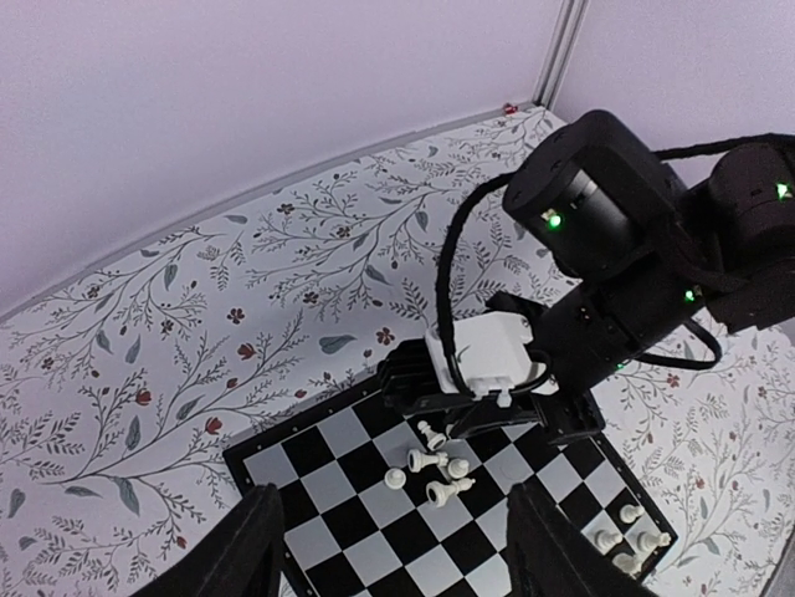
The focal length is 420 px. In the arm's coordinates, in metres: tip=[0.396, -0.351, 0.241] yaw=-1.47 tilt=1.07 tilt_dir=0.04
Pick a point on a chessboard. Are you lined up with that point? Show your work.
Chessboard: pixel (363, 537)
Where the gripper would land, going straight down: (362, 541)
Offset right in the picture ~ 0.000 m
Offset up in the picture ~ 0.002 m
Picture right, in the arm's axes = (cos(yaw), sin(yaw)) = (cos(-1.47), sin(-1.47)) = (0.101, -0.995)
Picture up, in the arm's axes = (-sin(yaw), cos(yaw)) = (0.995, 0.101)
Move = offset right * picture right + offset up * picture up = 0.000 * (0.101, -0.995) + 0.002 * (0.995, 0.101) = (0.002, 0.000) m
New position = tip + move = (0.396, -0.351) + (0.002, 0.000) = (0.398, -0.351) m
Distance to move = sqrt(0.002**2 + 0.000**2) = 0.002 m
Lined up (within 0.02 m)? 0.002 < 0.02, so yes
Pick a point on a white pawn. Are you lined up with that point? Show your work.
White pawn: pixel (437, 491)
Where the gripper would land, going straight down: (362, 541)
Offset right in the picture ~ 0.051 m
Offset up in the picture ~ 0.035 m
Picture right, in the arm's axes = (cos(yaw), sin(yaw)) = (cos(-1.47), sin(-1.47)) = (0.101, -0.995)
Picture up, in the arm's axes = (-sin(yaw), cos(yaw)) = (0.995, 0.101)
Move = offset right * picture right + offset up * picture up = 0.051 * (0.101, -0.995) + 0.035 * (0.995, 0.101) = (0.040, -0.047) m
New position = tip + move = (0.396, -0.351) + (0.040, -0.047) = (0.436, -0.398) m
Distance to move = sqrt(0.040**2 + (-0.047)**2) = 0.062 m
Lined up (within 0.02 m)? 0.062 >= 0.02, so no
